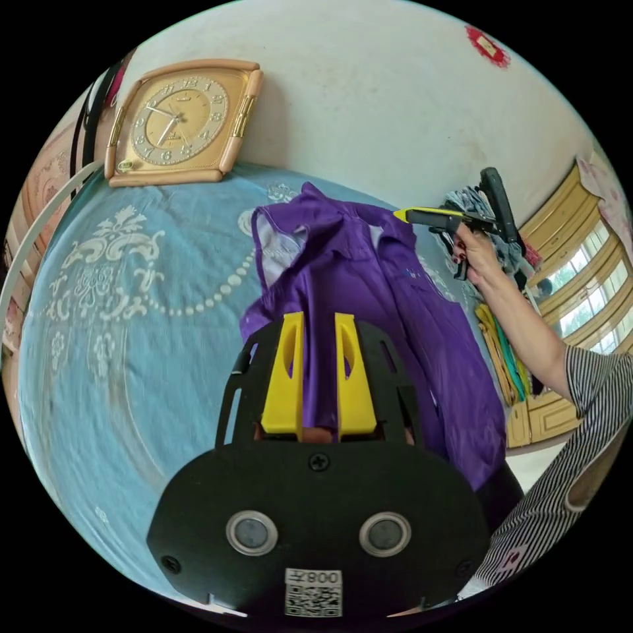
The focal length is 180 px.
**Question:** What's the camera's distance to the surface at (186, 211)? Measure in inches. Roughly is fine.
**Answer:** 12

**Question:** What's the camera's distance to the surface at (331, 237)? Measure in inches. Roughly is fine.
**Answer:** 16

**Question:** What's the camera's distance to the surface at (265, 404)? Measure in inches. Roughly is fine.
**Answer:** 3

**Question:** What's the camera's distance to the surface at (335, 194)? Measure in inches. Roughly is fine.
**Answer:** 23

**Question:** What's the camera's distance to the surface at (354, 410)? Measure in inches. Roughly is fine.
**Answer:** 3

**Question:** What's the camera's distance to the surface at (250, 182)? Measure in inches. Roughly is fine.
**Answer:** 17

